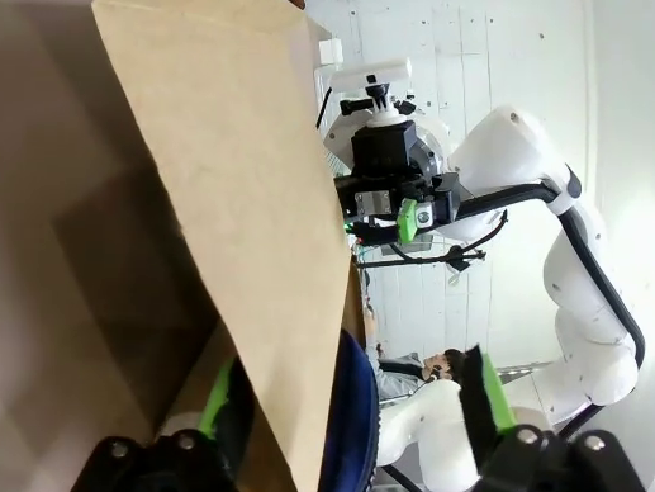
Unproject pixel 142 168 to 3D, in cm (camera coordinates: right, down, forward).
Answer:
(-9.4, -3.9, 21.9)

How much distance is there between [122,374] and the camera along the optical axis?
18.9cm

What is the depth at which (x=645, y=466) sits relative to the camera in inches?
88.27

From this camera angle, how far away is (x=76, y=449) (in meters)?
0.148

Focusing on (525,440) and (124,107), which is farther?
(124,107)

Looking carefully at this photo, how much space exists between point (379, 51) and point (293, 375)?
3092 mm

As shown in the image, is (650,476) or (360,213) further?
(650,476)

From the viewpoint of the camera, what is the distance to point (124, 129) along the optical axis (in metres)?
0.201

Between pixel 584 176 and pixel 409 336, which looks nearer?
pixel 584 176

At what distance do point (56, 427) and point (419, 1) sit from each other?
3186mm

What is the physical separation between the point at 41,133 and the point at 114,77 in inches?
2.42

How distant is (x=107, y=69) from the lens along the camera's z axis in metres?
0.184

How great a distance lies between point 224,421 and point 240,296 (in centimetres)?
3.8

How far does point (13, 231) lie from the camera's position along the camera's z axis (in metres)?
0.129

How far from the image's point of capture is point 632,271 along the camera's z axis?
2.554m

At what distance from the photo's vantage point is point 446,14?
9.048ft

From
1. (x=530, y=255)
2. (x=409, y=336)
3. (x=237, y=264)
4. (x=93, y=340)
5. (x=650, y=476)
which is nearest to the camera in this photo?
(x=237, y=264)

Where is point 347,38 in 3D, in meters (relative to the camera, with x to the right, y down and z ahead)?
(0.138, -1.403, 2.903)

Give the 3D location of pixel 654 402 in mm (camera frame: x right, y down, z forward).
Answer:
(2012, 985, 2218)

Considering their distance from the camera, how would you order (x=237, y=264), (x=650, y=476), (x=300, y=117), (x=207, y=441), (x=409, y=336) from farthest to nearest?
(x=409, y=336), (x=650, y=476), (x=300, y=117), (x=237, y=264), (x=207, y=441)

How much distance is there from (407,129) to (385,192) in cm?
6.6

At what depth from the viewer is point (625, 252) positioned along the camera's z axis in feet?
8.719

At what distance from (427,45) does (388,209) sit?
113.32 inches
